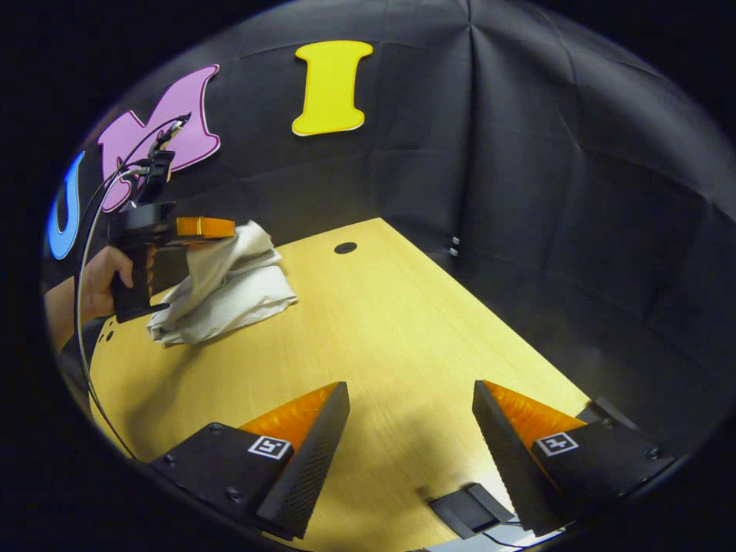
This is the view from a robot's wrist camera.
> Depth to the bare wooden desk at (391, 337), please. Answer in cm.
roughly 31.7cm
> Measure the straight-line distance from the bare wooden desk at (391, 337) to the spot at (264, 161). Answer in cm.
roughly 49.3cm
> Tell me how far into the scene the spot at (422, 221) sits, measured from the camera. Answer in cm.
roughly 67.5cm
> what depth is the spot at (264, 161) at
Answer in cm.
roughly 46.3cm
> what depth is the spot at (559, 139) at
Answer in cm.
roughly 28.7cm
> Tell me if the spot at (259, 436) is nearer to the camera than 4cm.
no
